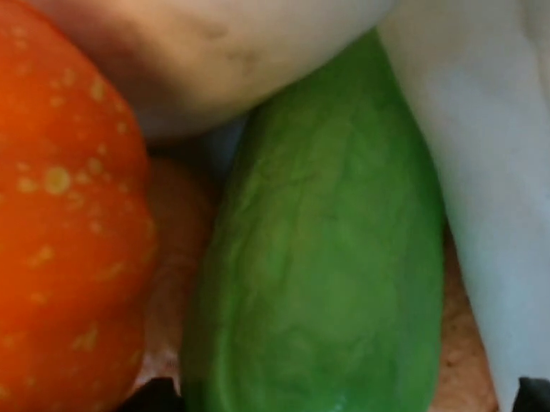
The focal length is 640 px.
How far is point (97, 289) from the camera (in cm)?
8.2
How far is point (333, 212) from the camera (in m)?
0.11
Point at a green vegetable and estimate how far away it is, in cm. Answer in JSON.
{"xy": [313, 326], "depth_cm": 10.6}
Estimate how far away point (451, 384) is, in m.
0.15
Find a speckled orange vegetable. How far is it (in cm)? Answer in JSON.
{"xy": [18, 241], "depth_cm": 7.4}
